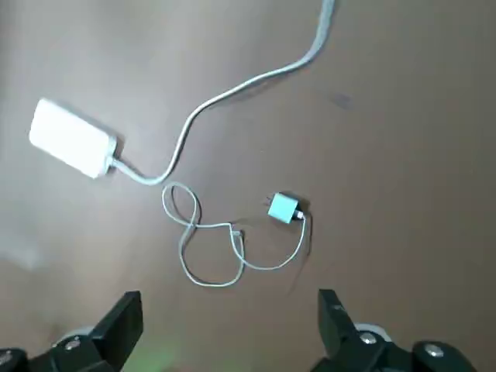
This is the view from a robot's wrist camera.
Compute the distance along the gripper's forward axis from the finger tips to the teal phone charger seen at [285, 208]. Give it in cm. About 36.8 cm, forward only.
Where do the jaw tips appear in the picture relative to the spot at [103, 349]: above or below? The jaw tips appear above the spot at [103, 349] in the picture.
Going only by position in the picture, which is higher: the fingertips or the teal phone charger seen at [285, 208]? In the picture, the teal phone charger seen at [285, 208] appears higher than the fingertips.
